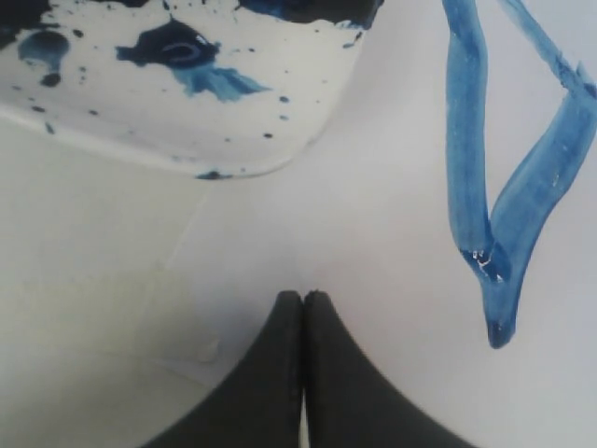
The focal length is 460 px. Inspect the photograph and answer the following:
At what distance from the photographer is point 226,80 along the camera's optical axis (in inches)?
4.59

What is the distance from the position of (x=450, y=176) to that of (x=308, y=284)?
0.079 metres

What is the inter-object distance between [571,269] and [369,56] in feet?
0.424

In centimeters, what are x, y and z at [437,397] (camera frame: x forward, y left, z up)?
(15.0, -4.6, -6.3)

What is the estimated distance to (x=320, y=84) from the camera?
0.398ft

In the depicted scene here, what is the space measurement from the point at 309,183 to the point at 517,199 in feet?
0.341

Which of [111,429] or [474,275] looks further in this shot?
[474,275]

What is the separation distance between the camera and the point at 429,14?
19.7 centimetres

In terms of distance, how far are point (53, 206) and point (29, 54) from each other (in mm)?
33

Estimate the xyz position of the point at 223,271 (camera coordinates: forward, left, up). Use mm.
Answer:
(124, 20, -18)

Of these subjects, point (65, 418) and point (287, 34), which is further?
point (287, 34)

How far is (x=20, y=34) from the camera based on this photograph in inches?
3.93

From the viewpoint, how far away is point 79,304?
105 millimetres

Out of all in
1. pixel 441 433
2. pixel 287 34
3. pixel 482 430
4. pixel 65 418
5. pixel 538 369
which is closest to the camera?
pixel 441 433

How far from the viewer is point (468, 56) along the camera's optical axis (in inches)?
7.99

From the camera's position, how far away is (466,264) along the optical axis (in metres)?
0.172

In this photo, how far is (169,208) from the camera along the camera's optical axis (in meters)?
0.120

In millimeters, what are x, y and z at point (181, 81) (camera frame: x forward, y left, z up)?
(112, 28, 29)

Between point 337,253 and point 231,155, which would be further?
point 337,253

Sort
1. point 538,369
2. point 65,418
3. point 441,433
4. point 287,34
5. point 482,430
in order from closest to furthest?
1. point 441,433
2. point 65,418
3. point 287,34
4. point 482,430
5. point 538,369

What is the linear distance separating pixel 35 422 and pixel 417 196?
13.1 cm

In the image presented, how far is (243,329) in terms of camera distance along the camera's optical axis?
123 millimetres

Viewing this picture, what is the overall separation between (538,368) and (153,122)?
16.8 centimetres
